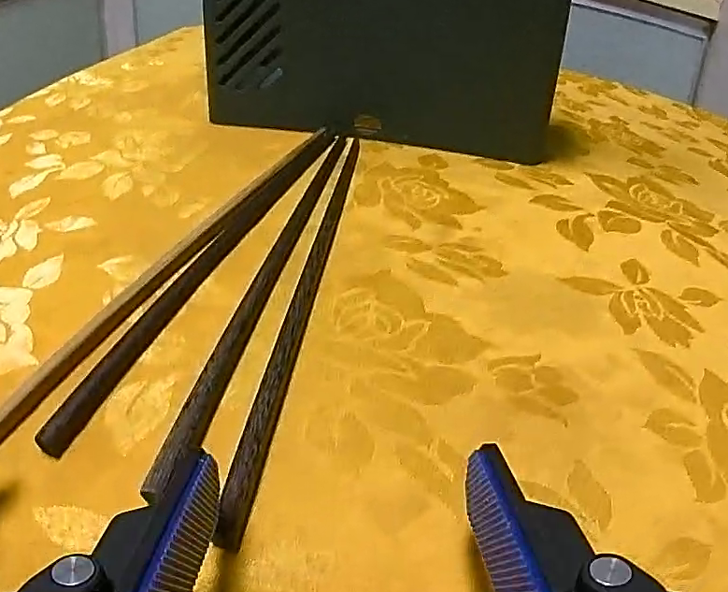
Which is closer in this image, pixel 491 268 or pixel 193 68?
pixel 491 268

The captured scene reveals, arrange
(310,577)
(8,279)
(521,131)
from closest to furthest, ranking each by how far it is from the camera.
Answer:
1. (310,577)
2. (8,279)
3. (521,131)

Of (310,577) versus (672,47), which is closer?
(310,577)

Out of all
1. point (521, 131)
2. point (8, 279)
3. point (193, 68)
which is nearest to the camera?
point (8, 279)

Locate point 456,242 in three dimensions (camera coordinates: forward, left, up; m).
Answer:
(0.248, -0.040, 0.023)

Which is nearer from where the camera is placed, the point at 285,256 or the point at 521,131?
the point at 285,256

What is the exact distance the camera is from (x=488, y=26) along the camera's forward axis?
0.921 feet

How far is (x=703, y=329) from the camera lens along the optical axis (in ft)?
0.696

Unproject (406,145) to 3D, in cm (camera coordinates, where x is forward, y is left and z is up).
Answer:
(33.4, -2.5, 8.9)

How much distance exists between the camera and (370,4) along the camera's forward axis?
0.285 meters

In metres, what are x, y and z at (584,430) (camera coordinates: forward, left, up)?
(0.166, -0.069, -0.041)

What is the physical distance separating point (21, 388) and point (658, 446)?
0.205 m

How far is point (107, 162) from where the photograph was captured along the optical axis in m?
0.299

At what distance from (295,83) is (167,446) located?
0.243 m

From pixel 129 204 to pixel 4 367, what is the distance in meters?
0.114

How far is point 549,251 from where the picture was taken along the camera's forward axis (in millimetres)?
249

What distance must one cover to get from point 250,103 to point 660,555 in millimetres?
316

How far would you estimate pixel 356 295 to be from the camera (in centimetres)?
21.3

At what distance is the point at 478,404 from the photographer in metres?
0.173

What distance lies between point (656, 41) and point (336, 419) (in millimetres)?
989

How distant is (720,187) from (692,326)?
19.1 centimetres

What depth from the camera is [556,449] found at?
0.160 m

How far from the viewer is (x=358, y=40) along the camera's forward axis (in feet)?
0.983
